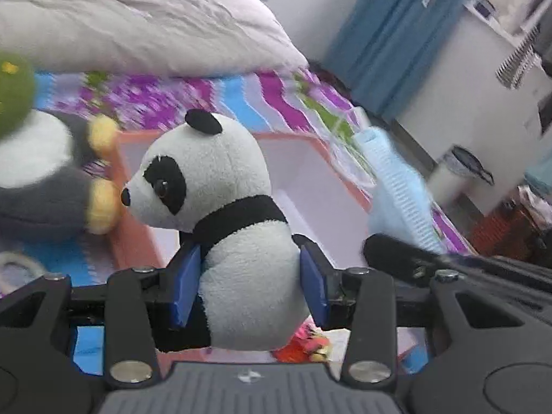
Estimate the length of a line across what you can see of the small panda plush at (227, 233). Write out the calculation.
True size ≈ 9.3 cm
Edge pixels: (165, 133), (291, 335)
Apparent size = √((291 - 165)² + (335 - 133)²) = 238 px
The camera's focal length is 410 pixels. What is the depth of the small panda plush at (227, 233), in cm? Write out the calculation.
Depth = focal length · true size / apparent size = 410 · 9.3 / 238 = 16.0 cm
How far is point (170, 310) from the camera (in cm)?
9.5
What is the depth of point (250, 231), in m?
0.147
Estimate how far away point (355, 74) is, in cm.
248.7
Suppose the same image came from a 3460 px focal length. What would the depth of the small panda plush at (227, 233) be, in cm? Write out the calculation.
Depth = focal length · true size / apparent size = 3460 · 9.3 / 238 = 135.2 cm
